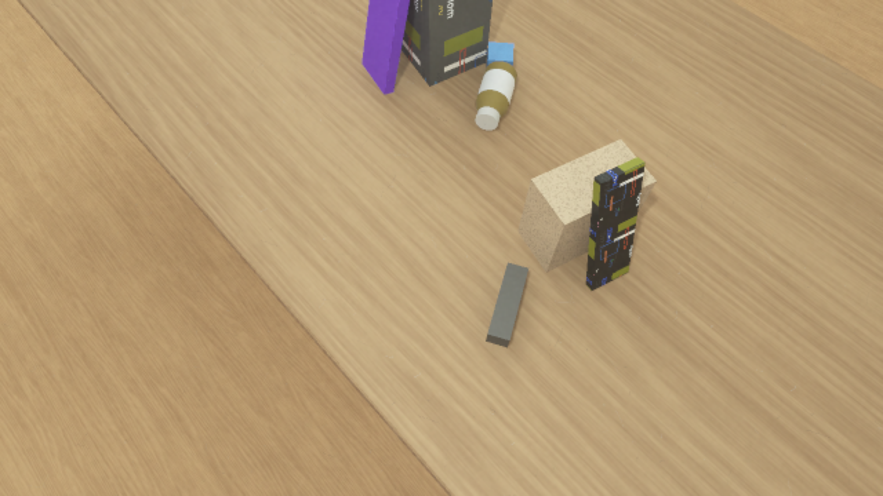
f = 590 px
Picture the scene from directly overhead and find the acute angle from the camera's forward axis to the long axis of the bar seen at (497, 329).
approx. 16 degrees
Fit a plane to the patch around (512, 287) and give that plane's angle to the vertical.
approx. 90 degrees
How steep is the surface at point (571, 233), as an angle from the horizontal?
approx. 90 degrees
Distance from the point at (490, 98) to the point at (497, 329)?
approx. 0.310 meters
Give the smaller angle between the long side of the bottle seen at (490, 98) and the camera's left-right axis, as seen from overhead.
approx. 75 degrees
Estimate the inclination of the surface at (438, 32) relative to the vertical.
approx. 0 degrees
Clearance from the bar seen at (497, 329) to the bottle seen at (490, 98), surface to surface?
approx. 0.202 meters
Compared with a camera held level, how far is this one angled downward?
approx. 61 degrees
